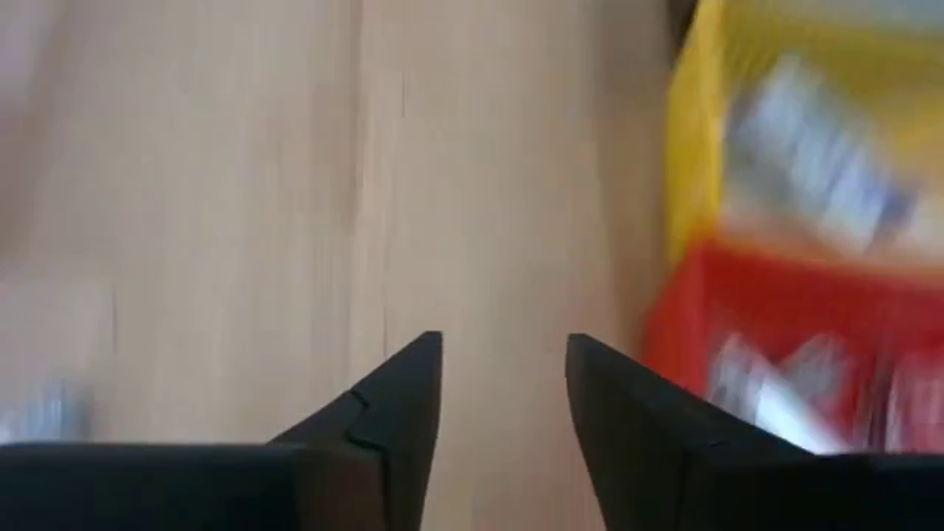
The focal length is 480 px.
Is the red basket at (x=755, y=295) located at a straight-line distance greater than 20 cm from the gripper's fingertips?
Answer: No.
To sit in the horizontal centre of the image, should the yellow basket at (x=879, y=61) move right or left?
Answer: left
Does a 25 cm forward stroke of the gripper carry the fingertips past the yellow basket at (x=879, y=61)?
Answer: Yes.
